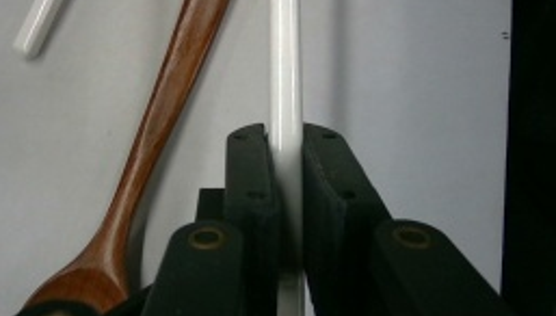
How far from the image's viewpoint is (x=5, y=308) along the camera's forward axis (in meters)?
0.16

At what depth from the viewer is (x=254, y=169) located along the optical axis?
0.09 meters

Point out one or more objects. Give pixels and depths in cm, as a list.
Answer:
- brown wooden spoon [152,141]: 16.2 cm

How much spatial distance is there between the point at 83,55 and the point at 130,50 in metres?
0.02

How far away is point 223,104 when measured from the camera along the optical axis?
170mm

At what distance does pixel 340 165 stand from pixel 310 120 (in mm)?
82

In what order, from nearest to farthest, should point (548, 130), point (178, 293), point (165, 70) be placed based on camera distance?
point (178, 293) → point (165, 70) → point (548, 130)

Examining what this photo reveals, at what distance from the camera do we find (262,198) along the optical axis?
0.271ft

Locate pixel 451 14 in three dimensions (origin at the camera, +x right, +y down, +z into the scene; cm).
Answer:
(6.4, -5.3, 17.5)

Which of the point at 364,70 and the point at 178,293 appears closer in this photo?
the point at 178,293

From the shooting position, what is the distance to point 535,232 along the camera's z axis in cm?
22.7

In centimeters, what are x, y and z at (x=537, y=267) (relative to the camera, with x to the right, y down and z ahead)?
(11.8, 4.9, 22.6)

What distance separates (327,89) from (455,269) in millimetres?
112

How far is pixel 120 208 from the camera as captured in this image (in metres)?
0.16

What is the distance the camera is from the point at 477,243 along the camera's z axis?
170 millimetres

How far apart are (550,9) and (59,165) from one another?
223 millimetres

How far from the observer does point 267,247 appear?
80mm

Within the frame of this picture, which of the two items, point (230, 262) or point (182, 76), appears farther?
point (182, 76)
